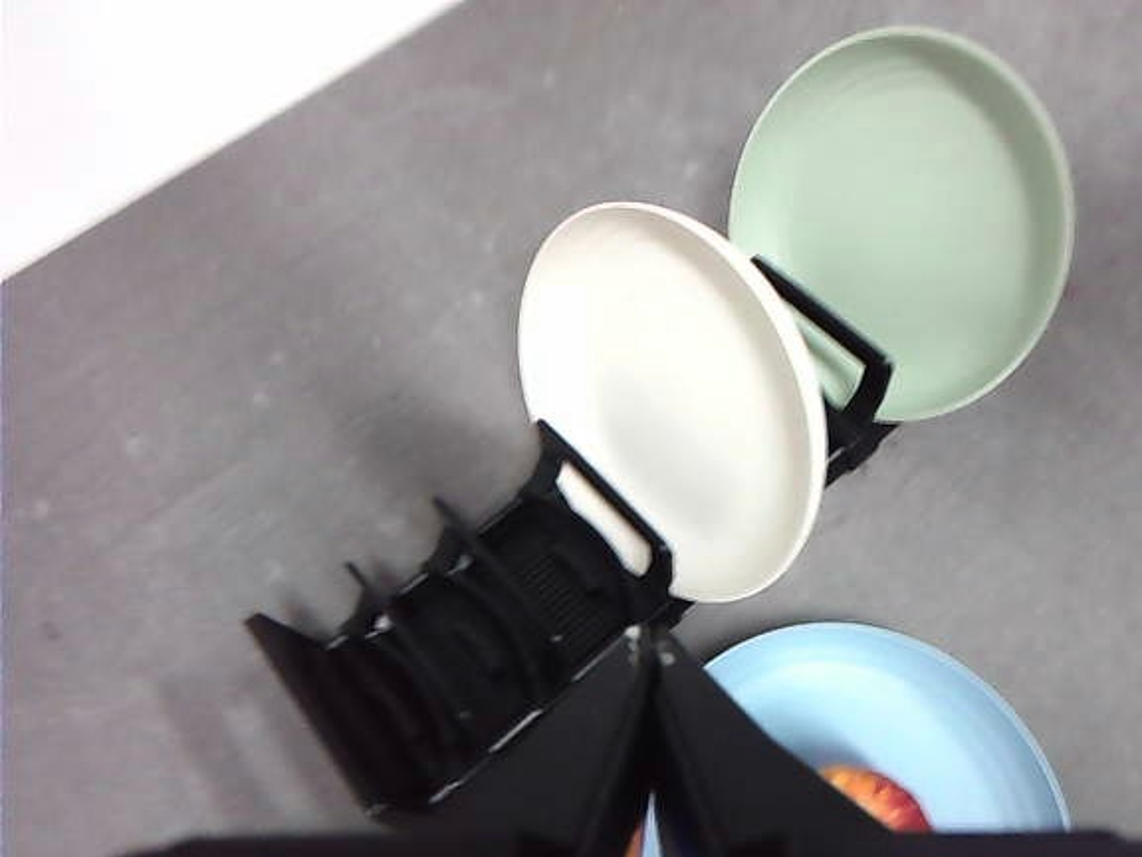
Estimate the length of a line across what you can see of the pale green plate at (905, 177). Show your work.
True span ≈ 19.1 cm
Opposite edges: (801, 70), (1033, 344)
Span in pixels = √((1033 − 801)² + (344 − 70)²) = 359 px
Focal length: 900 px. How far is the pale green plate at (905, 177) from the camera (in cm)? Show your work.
Depth = focal length × true span / span in pixels = 900 × 19.1 / 359 = 47.9 cm
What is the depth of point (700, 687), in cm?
10.9
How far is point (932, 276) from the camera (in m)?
0.478
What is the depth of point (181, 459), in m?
0.575
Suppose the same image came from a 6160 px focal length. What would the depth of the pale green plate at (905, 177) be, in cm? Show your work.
Depth = focal length × true span / span in pixels = 6160 × 19.1 / 359 = 327.7 cm
